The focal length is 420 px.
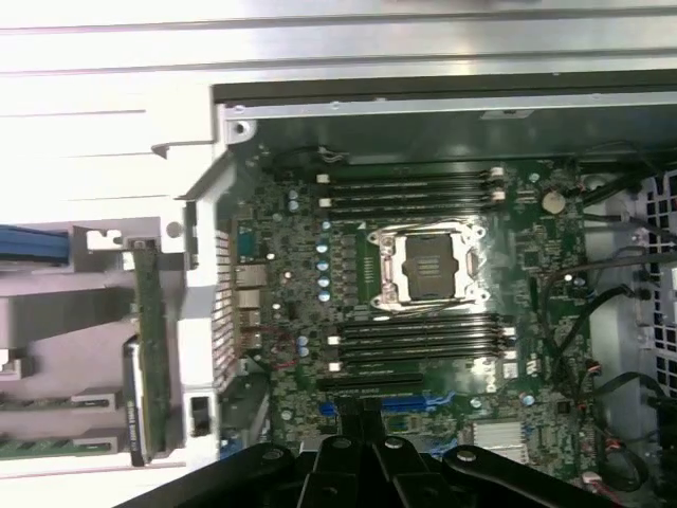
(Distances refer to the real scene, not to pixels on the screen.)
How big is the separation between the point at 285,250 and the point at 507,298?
198 millimetres

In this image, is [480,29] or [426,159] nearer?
[426,159]

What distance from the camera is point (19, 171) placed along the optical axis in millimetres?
376

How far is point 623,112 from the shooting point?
10.01 inches

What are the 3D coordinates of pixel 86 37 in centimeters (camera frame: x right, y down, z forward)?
(-23.3, -20.5, 38.1)

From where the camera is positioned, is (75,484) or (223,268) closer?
(223,268)

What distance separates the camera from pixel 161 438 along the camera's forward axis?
315 mm

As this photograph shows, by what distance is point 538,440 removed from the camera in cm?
36.2

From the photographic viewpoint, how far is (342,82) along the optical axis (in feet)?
0.701

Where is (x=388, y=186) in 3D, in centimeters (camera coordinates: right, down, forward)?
(4.4, -6.2, 36.1)

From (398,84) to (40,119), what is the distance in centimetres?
34.7

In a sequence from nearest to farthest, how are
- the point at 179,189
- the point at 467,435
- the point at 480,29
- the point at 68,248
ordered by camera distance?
the point at 179,189 → the point at 68,248 → the point at 467,435 → the point at 480,29

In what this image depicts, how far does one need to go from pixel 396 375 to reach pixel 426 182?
0.169m

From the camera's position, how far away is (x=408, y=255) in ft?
1.180

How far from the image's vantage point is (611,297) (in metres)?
0.379

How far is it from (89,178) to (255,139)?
8.05 inches

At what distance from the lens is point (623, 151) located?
14.02 inches

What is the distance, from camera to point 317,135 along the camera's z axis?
274mm

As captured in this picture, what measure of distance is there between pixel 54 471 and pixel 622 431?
1.682 feet

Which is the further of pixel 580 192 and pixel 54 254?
pixel 580 192

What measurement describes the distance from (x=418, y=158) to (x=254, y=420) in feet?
0.787

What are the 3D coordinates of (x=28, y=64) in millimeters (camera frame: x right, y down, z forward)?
(-285, -179, 379)

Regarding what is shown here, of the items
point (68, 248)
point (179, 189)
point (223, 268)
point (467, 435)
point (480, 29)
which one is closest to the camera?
point (179, 189)
